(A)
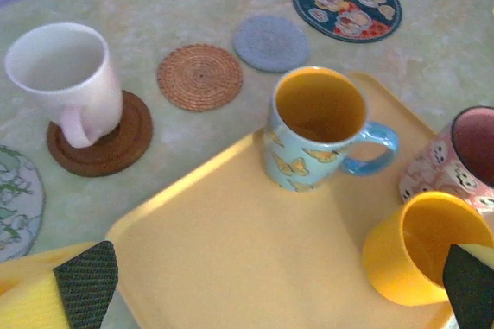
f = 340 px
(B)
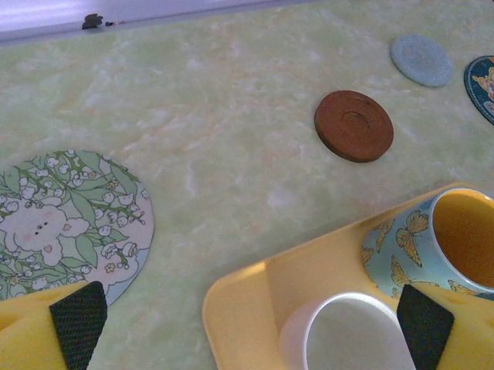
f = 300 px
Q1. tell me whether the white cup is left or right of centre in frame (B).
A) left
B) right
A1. B)

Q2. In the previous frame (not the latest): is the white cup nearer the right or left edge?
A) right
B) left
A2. B)

